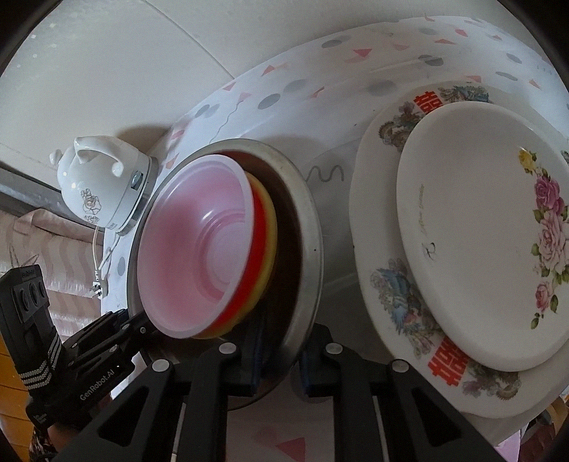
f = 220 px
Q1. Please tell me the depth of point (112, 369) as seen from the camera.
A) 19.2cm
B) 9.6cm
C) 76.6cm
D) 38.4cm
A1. B) 9.6cm

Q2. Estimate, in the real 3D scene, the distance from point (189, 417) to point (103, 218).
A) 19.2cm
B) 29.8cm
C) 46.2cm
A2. B) 29.8cm

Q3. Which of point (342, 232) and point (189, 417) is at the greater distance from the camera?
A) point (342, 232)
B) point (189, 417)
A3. A) point (342, 232)

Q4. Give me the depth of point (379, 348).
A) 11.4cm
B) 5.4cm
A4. A) 11.4cm

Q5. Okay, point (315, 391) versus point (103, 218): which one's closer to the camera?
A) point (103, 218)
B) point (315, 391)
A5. B) point (315, 391)

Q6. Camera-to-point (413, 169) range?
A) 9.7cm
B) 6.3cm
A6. A) 9.7cm

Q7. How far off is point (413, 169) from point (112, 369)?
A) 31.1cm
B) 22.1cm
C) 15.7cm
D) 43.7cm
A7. B) 22.1cm

